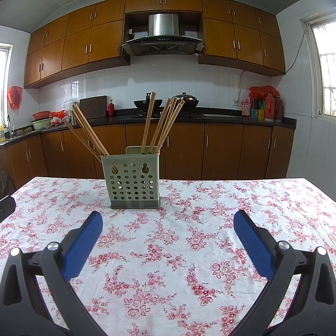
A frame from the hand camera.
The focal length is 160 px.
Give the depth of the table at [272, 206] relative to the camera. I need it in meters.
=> 0.371 m
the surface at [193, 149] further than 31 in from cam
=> yes
